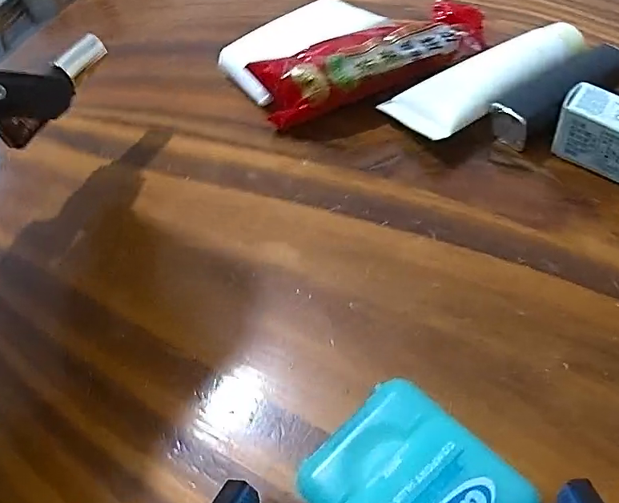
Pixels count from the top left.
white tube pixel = 488,73
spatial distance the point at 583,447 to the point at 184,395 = 4.7 in.
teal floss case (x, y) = 416,493
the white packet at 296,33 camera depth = 9.1 in.
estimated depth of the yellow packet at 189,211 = No yellow packet in this image.
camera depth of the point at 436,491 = 3.8 in.
